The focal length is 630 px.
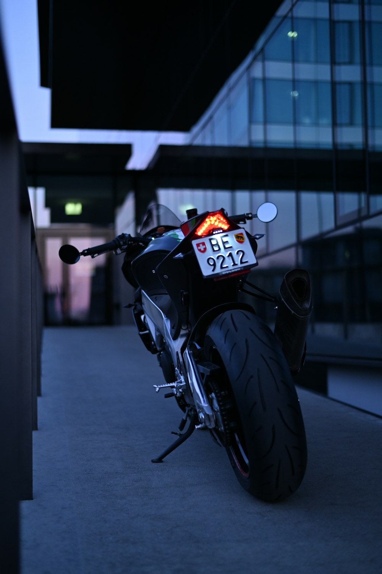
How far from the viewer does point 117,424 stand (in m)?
4.73

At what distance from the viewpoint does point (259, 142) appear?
39.1 feet

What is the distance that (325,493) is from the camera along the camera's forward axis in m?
2.96

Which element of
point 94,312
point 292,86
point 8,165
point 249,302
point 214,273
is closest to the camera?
point 8,165

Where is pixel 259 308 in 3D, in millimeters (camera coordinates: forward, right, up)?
(12227, 1332, -410)

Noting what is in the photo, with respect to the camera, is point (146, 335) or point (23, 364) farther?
point (146, 335)

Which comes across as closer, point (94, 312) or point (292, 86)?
point (292, 86)

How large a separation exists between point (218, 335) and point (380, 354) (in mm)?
3062

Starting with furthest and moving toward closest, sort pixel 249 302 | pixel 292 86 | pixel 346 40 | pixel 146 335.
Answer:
pixel 249 302
pixel 292 86
pixel 346 40
pixel 146 335

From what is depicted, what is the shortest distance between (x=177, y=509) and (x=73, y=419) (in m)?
2.33

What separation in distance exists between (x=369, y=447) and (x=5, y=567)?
8.66 feet

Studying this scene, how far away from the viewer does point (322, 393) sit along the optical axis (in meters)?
6.30

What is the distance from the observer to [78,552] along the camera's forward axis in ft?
7.52

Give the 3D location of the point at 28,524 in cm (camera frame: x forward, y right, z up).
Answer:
(260, -67, -99)

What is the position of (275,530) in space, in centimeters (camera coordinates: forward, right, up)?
(249, 33, -97)

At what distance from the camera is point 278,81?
10984mm

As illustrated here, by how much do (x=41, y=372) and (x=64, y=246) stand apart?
434 centimetres

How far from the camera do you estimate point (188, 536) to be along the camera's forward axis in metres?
2.44

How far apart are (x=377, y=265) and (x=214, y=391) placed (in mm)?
5952

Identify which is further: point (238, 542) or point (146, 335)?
point (146, 335)

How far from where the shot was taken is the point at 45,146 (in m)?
20.8

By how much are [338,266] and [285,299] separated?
6.32 metres

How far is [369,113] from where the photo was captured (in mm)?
7980
